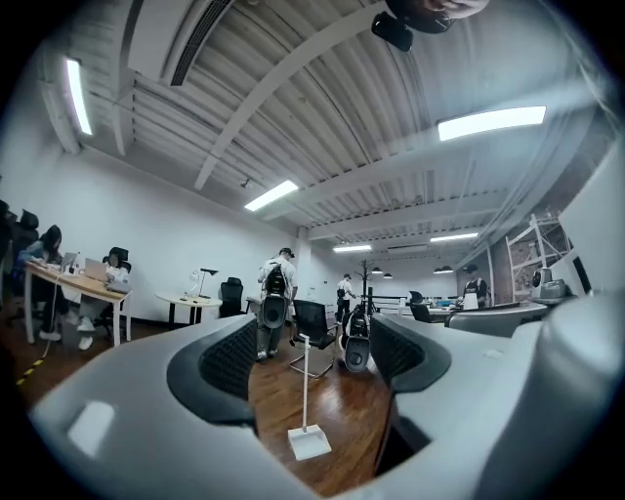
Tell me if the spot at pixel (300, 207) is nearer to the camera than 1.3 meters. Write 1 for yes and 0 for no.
0

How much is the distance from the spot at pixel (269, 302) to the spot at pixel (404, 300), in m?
Approx. 3.39 meters

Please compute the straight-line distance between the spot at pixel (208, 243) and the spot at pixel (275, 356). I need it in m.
Approx. 2.39 meters

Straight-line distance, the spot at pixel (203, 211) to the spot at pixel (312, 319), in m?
Approx. 2.80 meters

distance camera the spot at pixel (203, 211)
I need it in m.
Approx. 2.48 meters

